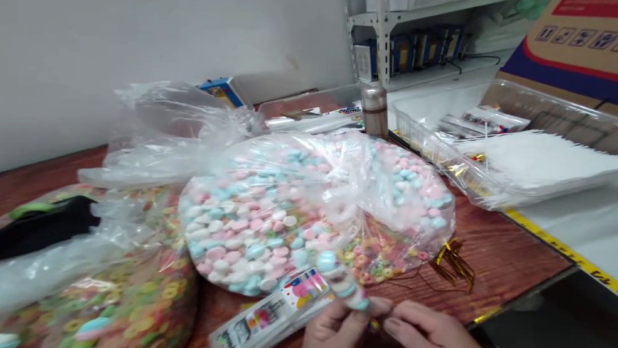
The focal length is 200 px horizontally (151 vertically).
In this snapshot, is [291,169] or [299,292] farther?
[291,169]

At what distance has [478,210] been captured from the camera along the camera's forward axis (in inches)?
12.50

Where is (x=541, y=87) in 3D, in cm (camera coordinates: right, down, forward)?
(53.0, -26.9, 36.0)

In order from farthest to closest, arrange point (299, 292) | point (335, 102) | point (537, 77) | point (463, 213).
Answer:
point (335, 102) → point (537, 77) → point (463, 213) → point (299, 292)

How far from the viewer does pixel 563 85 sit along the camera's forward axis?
0.32 m

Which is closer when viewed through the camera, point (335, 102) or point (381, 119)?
point (381, 119)

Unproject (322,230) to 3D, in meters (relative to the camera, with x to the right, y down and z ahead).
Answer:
(0.027, 0.145, 0.382)

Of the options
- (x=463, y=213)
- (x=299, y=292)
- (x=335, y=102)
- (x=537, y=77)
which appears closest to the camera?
(x=299, y=292)

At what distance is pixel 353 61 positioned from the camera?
0.97 meters

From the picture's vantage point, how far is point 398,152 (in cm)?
45.3

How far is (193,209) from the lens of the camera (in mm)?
395

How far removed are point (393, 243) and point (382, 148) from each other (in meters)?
0.28

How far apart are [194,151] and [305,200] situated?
0.813 feet

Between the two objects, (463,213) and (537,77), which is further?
(537,77)

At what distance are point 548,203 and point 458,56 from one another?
1.09 meters

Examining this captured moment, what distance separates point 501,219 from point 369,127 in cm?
40.6

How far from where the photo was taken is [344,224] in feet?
1.14

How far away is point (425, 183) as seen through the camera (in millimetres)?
360

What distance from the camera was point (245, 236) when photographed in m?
0.37

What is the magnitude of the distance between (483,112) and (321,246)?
630 mm

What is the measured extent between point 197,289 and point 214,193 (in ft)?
0.70

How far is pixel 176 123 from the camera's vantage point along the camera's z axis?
63.3 centimetres

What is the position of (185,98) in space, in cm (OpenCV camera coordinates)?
(-27.7, -23.2, 54.3)
